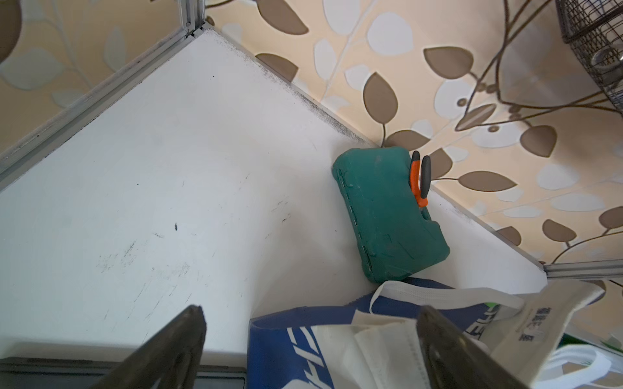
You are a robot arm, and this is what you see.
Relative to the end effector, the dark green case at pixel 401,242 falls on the right.
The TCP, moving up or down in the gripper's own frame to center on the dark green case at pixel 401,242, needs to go 6.5 inches down.
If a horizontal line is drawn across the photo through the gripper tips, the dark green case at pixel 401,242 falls above it.
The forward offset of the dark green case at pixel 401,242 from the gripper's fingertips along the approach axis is 10.0 inches.
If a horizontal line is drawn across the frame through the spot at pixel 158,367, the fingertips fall above it.
